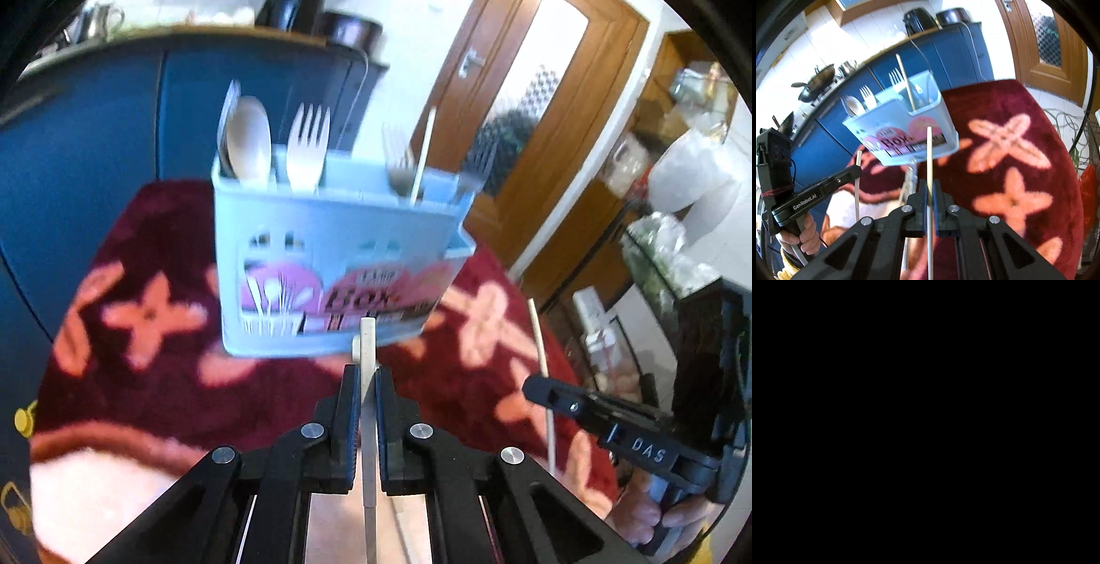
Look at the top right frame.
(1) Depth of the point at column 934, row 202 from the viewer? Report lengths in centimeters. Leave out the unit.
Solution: 8.9
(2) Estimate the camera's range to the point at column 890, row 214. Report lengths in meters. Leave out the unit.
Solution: 0.073
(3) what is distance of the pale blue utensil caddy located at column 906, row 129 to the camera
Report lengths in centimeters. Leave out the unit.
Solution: 20.8
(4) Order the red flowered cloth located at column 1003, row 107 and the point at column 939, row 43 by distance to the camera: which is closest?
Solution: red flowered cloth located at column 1003, row 107
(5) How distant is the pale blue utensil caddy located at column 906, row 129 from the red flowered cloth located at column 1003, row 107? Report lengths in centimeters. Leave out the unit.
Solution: 22.4
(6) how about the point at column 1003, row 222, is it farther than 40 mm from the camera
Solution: yep
